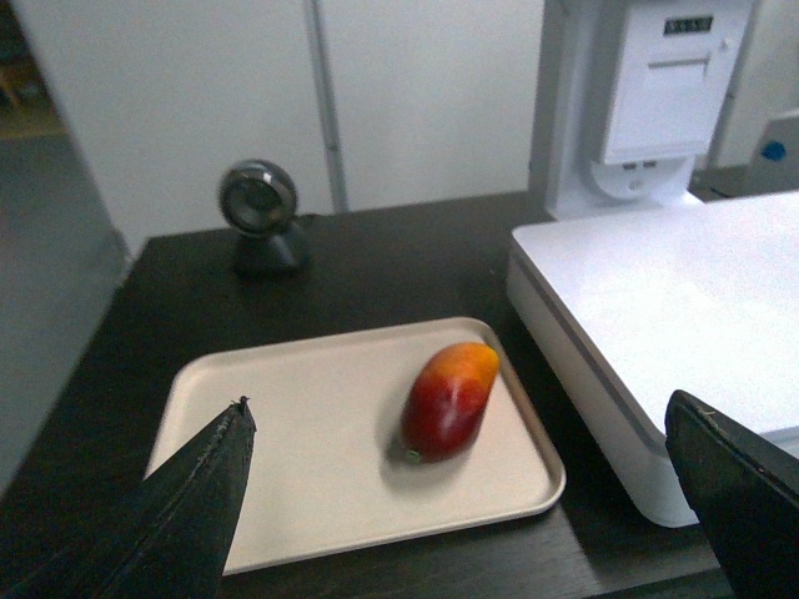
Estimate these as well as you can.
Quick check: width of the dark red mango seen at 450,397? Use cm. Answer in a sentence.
Edge to edge, the dark red mango seen at 450,397 spans 5.6 cm.
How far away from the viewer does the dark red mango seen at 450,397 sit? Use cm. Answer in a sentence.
In this image, the depth of the dark red mango seen at 450,397 is roughly 36.1 cm.
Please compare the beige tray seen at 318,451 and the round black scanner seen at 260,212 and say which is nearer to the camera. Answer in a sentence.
For the beige tray seen at 318,451 versus the round black scanner seen at 260,212, closer to the camera is the beige tray.
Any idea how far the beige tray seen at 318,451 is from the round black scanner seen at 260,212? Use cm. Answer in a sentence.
The estimated distance from the round black scanner seen at 260,212 to the beige tray seen at 318,451 is 31.6 cm.
